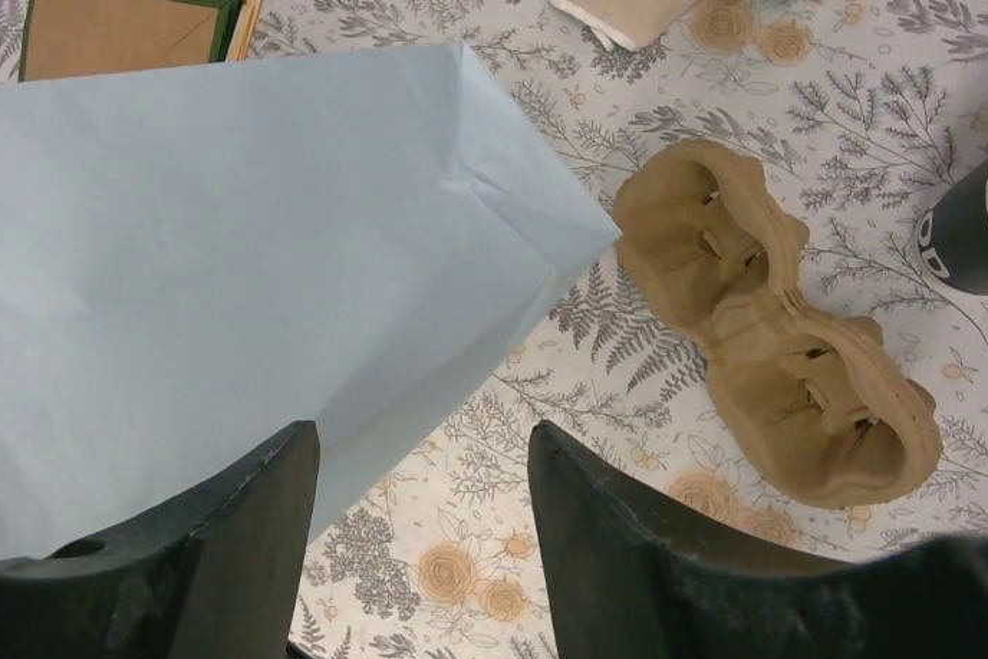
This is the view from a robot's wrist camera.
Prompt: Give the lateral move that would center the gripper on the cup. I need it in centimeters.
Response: Right by 26.6 cm

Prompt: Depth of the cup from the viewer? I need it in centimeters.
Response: Approx. 29.6 cm

